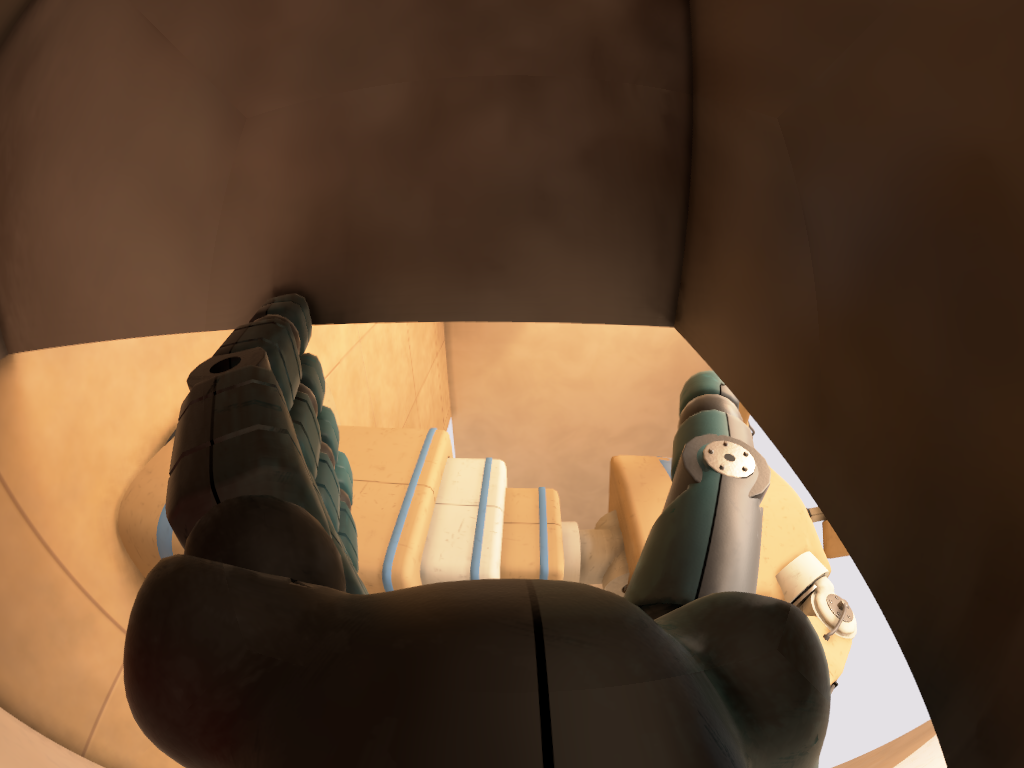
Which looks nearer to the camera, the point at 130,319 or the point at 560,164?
the point at 560,164

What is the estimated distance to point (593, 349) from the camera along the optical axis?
2.98 meters

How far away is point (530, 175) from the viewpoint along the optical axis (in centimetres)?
12.9

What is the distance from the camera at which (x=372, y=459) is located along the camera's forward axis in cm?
60.3

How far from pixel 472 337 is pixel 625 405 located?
1.38 m

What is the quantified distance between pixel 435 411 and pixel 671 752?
2.74 m

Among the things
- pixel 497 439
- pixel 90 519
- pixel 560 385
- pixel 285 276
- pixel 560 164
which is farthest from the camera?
pixel 497 439

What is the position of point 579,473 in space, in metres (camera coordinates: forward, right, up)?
(3.571, 0.631, -0.836)

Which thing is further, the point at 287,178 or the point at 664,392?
the point at 664,392

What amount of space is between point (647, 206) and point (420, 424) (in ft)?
7.40

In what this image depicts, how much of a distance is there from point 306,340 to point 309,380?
0.02 m

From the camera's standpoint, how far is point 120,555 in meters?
0.34

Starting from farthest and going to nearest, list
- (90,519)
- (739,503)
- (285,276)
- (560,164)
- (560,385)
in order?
(560,385)
(90,519)
(285,276)
(560,164)
(739,503)

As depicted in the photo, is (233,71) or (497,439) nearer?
(233,71)

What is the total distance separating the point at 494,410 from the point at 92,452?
2983mm

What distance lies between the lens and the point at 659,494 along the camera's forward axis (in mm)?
585

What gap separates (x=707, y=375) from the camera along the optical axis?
0.16 metres

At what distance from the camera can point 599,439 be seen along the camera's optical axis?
11.084 feet

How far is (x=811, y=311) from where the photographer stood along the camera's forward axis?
0.222 feet

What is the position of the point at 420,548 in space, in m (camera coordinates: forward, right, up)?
(0.474, -0.120, -0.215)

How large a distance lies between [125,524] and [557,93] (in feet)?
2.25

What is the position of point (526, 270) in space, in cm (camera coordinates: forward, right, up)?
(14.6, 0.6, 4.3)

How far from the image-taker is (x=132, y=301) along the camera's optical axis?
5.96 inches
